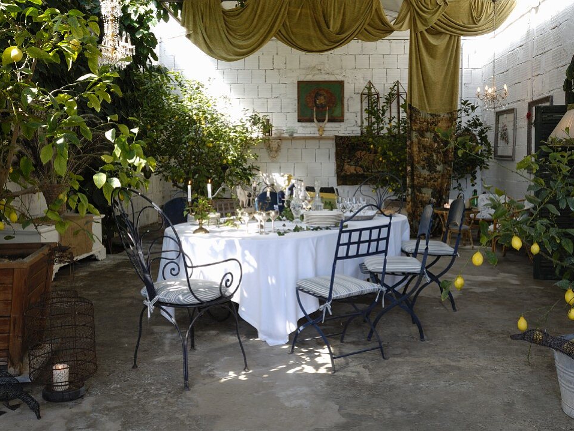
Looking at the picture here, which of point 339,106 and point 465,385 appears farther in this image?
point 339,106

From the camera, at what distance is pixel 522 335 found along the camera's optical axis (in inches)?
117

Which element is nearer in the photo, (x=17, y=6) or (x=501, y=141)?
(x=17, y=6)

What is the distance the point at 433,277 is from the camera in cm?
481

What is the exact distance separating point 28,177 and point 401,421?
7.60 ft

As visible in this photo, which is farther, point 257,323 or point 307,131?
point 307,131

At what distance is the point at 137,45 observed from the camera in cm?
801

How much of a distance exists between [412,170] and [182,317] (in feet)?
16.5

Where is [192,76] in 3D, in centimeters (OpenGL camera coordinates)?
(-170, 252, -1089)

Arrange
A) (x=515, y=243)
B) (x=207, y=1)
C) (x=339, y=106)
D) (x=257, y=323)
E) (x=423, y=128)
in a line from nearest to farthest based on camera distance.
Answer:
(x=515, y=243) → (x=257, y=323) → (x=207, y=1) → (x=423, y=128) → (x=339, y=106)

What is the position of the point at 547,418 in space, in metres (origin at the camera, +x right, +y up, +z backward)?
(1.32, -1.02, -3.00)

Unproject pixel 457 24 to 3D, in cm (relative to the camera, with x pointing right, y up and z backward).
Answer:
(221, 247, -771)

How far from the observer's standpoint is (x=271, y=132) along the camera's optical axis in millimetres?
10688

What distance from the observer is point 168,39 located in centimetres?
1094

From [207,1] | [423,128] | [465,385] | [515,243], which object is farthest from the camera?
[423,128]

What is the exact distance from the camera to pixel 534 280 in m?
6.33

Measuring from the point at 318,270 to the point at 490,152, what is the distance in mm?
5901

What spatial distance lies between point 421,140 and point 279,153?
303 cm

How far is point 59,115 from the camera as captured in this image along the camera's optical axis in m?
2.69

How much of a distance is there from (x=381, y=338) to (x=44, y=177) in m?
2.55

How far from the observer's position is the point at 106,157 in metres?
2.72

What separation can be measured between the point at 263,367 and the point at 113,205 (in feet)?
4.49

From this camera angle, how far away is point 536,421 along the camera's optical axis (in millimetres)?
2973
